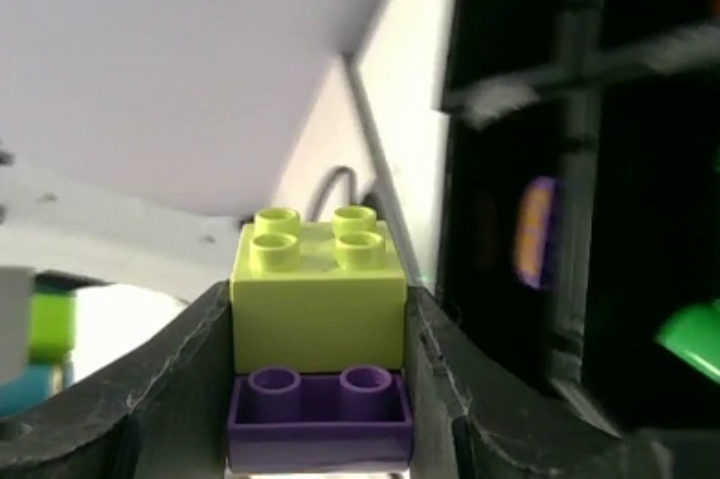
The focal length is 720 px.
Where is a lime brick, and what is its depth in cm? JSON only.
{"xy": [320, 289], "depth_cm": 13.1}
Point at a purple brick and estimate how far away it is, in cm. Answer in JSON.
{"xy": [316, 423], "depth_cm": 12.2}
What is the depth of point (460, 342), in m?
0.107
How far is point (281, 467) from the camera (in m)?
0.122
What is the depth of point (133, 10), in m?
0.726
